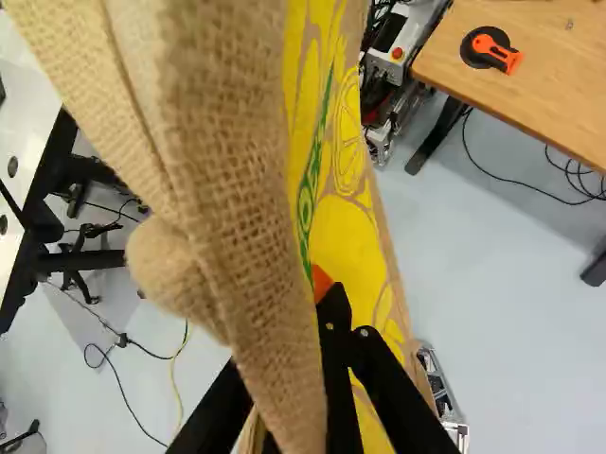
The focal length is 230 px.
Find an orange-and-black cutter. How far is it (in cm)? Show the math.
Position in the image: (487, 47)
Opposite edges: (462, 43), (521, 54)
Size in pixels = √((521 − 462)² + (54 − 43)²) = 60 px
True size ≈ 11.6 cm
Distance from the camera = focal length × true size ÷ size in pixels = 230 × 11.6 ÷ 60 = 44.5 cm
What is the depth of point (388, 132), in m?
0.858
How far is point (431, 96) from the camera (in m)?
1.112
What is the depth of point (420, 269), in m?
1.133
